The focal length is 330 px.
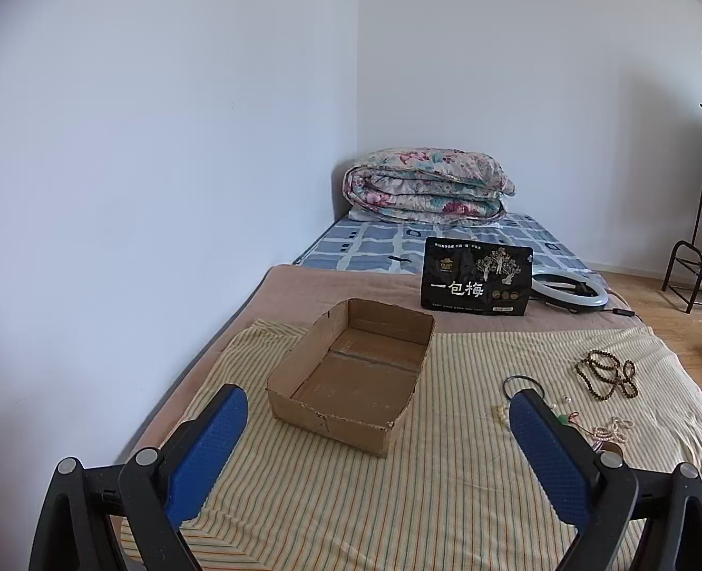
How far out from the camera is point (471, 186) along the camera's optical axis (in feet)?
4.137

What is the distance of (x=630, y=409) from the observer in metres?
0.344

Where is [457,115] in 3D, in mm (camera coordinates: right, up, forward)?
(563, 938, 1542)

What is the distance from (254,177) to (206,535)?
27.23 inches

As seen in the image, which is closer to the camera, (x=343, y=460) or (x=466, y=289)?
(x=343, y=460)

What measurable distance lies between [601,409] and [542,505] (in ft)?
0.688

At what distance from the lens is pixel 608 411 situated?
0.354 m

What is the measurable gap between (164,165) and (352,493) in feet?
1.690

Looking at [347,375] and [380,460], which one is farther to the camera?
[347,375]

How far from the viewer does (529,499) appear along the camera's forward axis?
0.264m

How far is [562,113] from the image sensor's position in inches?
54.31

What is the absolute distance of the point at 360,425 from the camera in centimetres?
32.5

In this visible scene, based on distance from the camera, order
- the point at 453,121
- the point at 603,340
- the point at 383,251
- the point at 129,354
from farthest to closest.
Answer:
1. the point at 453,121
2. the point at 383,251
3. the point at 603,340
4. the point at 129,354

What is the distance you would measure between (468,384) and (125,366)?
0.506m

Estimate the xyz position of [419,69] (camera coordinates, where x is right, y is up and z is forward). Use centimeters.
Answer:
(34.8, 119.0, 146.9)

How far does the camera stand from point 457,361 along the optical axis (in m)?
0.505

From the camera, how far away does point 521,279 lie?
0.611m

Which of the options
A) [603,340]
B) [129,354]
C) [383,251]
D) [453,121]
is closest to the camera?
[129,354]

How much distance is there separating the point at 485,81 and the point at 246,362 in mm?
1787

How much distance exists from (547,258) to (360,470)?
1.022m

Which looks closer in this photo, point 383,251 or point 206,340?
point 206,340

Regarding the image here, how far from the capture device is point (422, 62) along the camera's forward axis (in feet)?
4.742

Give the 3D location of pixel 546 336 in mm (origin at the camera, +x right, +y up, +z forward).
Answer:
(382, -97, 549)
